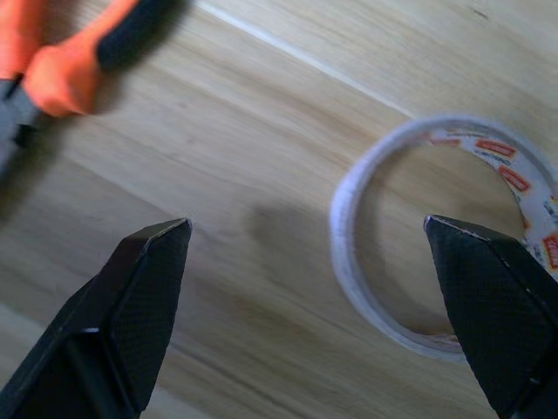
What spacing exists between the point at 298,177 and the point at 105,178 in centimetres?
7.2

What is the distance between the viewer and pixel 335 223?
4.84 inches

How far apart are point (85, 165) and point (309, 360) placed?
0.11 m

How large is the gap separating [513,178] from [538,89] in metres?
0.04

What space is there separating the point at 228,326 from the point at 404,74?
0.391 feet

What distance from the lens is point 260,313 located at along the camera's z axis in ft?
0.41

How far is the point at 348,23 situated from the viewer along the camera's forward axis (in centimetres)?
13.9

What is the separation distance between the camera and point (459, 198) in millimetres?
134

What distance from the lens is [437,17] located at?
142 millimetres

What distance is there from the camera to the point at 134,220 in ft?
0.41

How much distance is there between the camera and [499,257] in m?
0.07

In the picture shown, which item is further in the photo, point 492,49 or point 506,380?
point 492,49

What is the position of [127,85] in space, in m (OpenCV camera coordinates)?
(-0.056, -0.047, 0.130)

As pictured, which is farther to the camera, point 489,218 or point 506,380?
point 489,218

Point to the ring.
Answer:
[350,252]

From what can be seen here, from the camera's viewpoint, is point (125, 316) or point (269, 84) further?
point (269, 84)

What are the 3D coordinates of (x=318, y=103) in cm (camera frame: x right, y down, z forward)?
(1.7, -4.1, 13.5)

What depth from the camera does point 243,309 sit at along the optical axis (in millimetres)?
124
